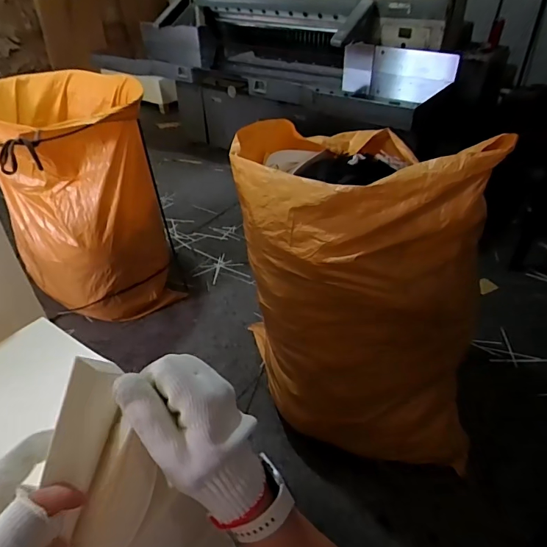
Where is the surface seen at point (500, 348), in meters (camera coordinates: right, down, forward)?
(1.057, 0.351, 1.939)

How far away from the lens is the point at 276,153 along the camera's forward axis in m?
1.565

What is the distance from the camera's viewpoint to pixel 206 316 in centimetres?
208.8

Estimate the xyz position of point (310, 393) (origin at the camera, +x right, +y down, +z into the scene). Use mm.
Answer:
(126, 408, 1413)

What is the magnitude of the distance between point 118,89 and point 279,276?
4.254 ft

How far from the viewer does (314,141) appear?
158.4cm

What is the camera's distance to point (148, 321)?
2.039 m

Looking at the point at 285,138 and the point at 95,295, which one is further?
the point at 95,295

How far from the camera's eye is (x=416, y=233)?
42.70 inches

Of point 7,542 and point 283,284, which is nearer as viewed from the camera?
point 7,542

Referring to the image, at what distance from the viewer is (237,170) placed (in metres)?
1.310

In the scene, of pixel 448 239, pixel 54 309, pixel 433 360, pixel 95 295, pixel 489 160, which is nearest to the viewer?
pixel 489 160

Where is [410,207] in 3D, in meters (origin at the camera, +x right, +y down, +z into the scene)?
(0.342, -0.164, 1.038)

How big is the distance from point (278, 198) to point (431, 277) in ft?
1.581

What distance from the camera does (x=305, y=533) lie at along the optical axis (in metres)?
0.336

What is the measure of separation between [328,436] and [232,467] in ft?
4.256

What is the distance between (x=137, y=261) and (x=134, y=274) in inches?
2.65

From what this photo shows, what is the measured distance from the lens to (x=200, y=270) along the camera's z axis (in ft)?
7.778

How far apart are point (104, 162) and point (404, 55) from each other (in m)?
1.886

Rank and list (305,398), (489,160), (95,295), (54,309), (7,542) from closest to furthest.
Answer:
(7,542) → (489,160) → (305,398) → (95,295) → (54,309)

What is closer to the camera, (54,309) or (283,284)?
(283,284)

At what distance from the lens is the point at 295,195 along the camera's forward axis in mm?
1153

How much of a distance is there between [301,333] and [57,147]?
1171 mm
